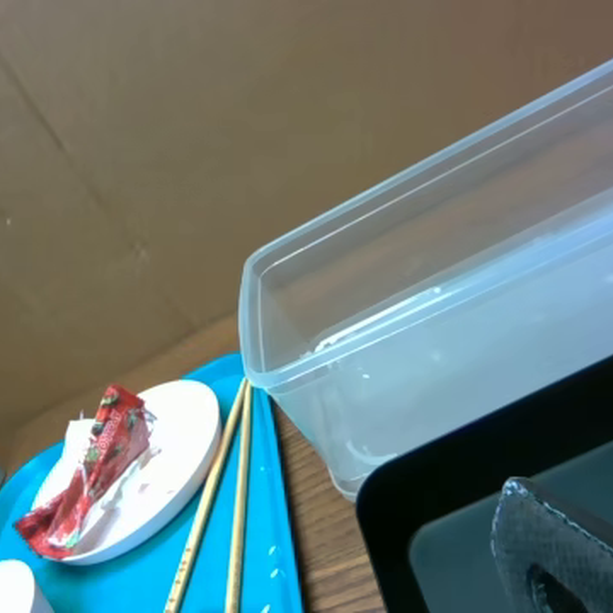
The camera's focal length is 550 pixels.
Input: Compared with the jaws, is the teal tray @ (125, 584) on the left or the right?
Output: left
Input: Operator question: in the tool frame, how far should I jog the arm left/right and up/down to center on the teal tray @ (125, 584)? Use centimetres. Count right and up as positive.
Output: (-7.0, -25.1)
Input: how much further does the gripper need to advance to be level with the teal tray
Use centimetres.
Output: 18.3
